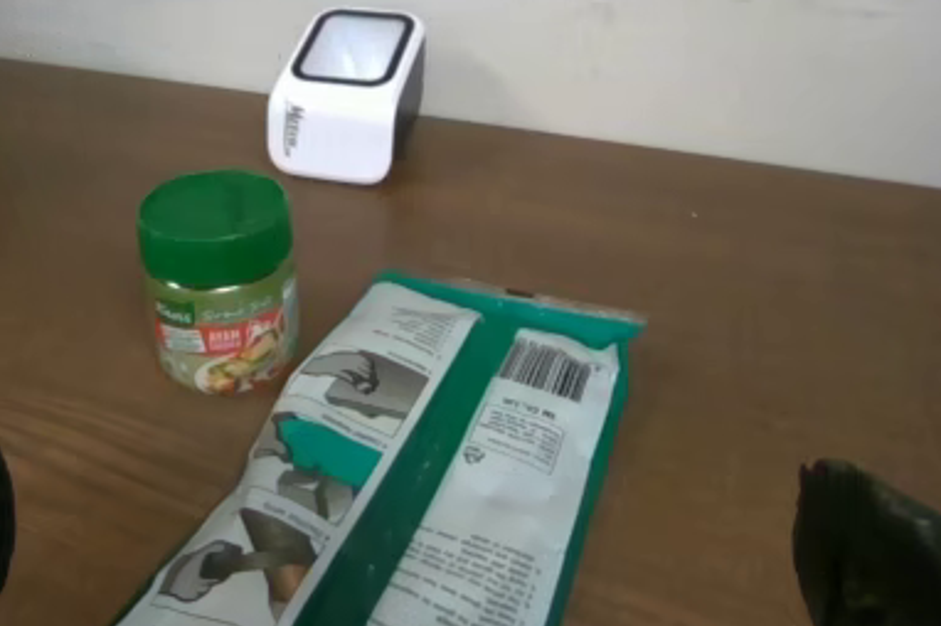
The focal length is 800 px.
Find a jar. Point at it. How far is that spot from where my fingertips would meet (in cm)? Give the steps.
Where the fingertips would meet: at (383, 500), depth ≈ 9.5 cm
Jar: at (213, 213), depth ≈ 34.0 cm
Forward = object depth − fingertip depth = 34.0 − 9.5 = 24.5 cm
Right of the fingertips ≈ -7.3 cm
Down from the fingertips ≈ -3.2 cm
Distance = √(forward² + right² + down²) = √(24.5² + (-7.3)² + (-3.2)²) = 25.8 cm
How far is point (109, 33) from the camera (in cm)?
74.1
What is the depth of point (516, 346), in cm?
36.8
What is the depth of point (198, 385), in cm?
36.0
